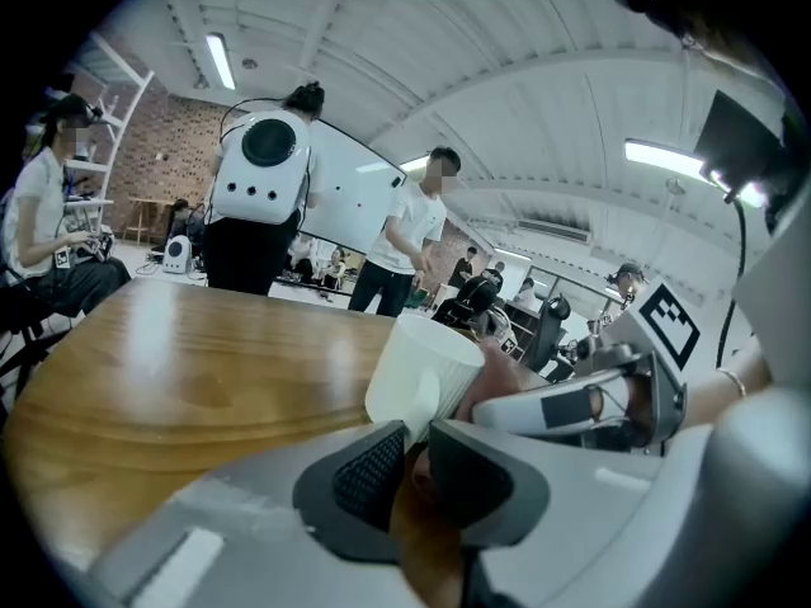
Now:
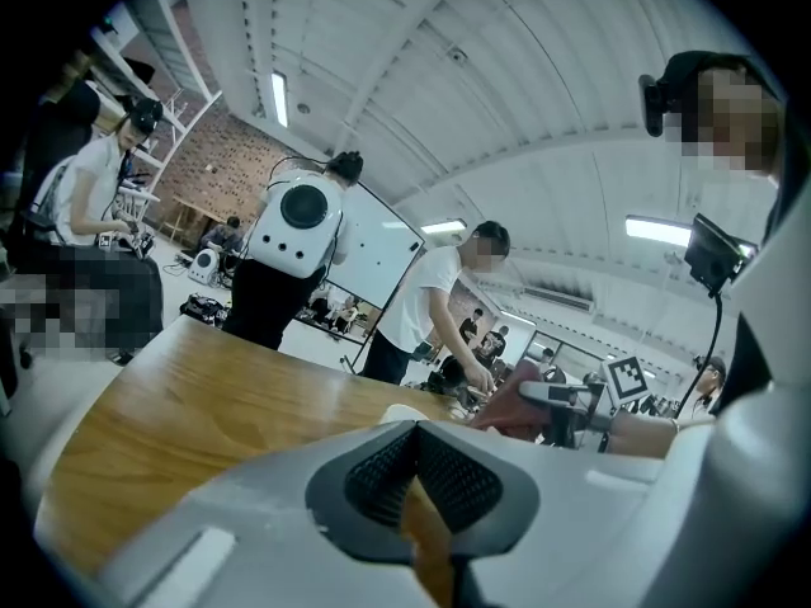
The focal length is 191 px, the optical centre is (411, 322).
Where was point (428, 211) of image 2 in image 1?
[405, 146]
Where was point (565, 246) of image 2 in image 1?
[559, 174]
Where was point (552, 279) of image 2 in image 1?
[547, 210]
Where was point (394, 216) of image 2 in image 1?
[369, 152]
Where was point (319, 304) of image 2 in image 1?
[303, 265]
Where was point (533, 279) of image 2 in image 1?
[527, 211]
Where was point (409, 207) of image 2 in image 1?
[384, 144]
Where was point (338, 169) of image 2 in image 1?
[297, 104]
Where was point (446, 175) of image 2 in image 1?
[421, 105]
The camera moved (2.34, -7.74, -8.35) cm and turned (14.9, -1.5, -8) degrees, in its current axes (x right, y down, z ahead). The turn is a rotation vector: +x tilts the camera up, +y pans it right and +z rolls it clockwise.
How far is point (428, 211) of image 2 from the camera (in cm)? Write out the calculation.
Same point in image 1: (405, 146)
Lens distortion: too large to triangulate
Depth ~ 356.3 cm
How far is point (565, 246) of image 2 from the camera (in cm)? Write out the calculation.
Same point in image 1: (559, 174)
Lens distortion: too large to triangulate
Depth ~ 230.9 cm
